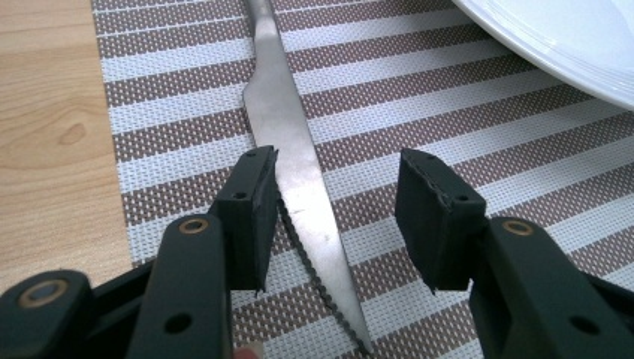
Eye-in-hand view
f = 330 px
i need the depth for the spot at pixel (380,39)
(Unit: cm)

Approximately 14.8 cm

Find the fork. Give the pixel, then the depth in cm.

No fork in view

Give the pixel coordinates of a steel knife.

(293,165)

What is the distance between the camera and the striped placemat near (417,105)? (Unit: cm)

Approximately 13.7 cm

